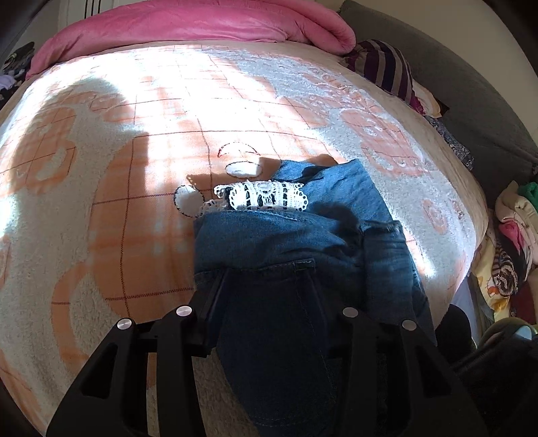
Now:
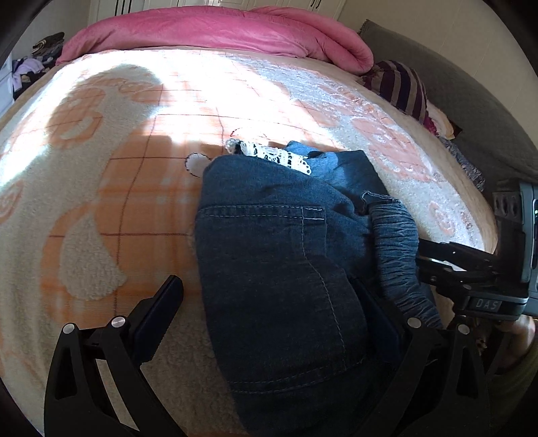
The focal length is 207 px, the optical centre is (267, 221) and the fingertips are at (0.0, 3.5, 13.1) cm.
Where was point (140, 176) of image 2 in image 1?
[129, 223]
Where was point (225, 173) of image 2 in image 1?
[217, 234]
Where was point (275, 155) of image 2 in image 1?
[269, 192]
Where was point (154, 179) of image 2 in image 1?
[145, 225]
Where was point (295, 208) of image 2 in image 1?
[288, 264]
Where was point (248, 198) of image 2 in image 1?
[243, 261]
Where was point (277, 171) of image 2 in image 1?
[271, 223]
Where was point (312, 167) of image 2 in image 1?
[309, 194]
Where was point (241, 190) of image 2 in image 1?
[236, 253]
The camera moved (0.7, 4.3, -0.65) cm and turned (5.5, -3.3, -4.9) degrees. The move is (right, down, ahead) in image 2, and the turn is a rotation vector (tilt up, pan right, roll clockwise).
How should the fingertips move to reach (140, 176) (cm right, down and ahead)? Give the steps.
Same point in image 1: (129, 223)
Lens distortion: too large to triangulate
Depth ≈ 14.3 cm
Right of the camera ≈ -10.4 cm
Down from the camera ≈ -3.7 cm
Offset = (right, down, depth) - fingertips = (-10.4, -3.7, 14.3) - (0.0, 3.5, 13.1) = (-10.4, -7.2, 1.2) cm
Is that point where the fingertips would close? no
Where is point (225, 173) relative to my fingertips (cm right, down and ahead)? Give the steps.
Same point in image 1: (217, 234)
Lens distortion: small
With the camera's turn undone = (217, 234) rotated by (-5.5, 3.3, 4.9) degrees = (227, 250)
Parallax in y = 250 - 173 = 77 px
Pixels from centre = 250 - 221 = 29 px
Depth = (focal length * move down - pixels from centre * move ahead) / parallax = (207 * 4.3 - 29 * (-0.65)) / 77 = (890.1 - (-18.85)) / 77 = 908.95 / 77 = 11.8 cm
Right of the camera = (x - centre x) * depth / focal length = (225 - 267) * 11.8 / 207 = -2.4 cm
Down from the camera = (y - centre y) * depth / focal length = (173 - 221) * 11.8 / 207 = -2.7 cm
Offset = (right, down, depth) - fingertips = (-2.4, -2.7, 11.8) - (0.0, 3.5, 13.1) = (-2.4, -6.2, -1.3) cm
Is that point where the fingertips would close? no
